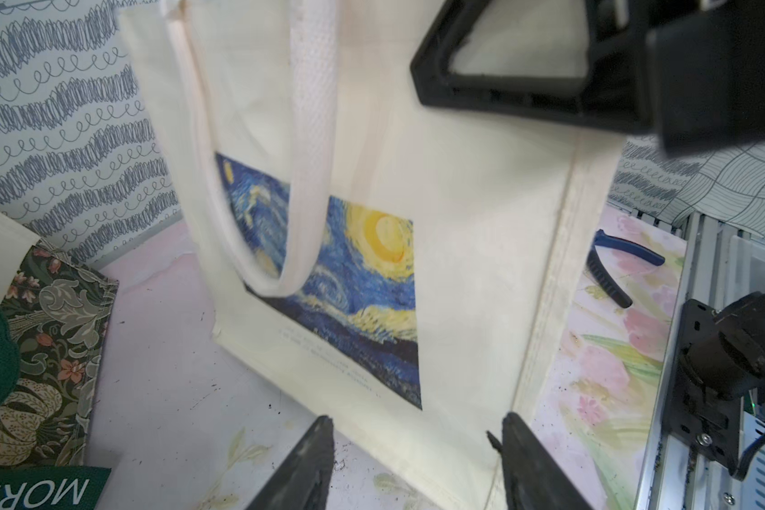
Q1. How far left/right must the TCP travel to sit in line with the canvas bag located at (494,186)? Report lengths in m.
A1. 0.031 m to the right

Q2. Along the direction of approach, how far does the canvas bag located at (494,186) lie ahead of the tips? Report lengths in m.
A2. Around 0.059 m

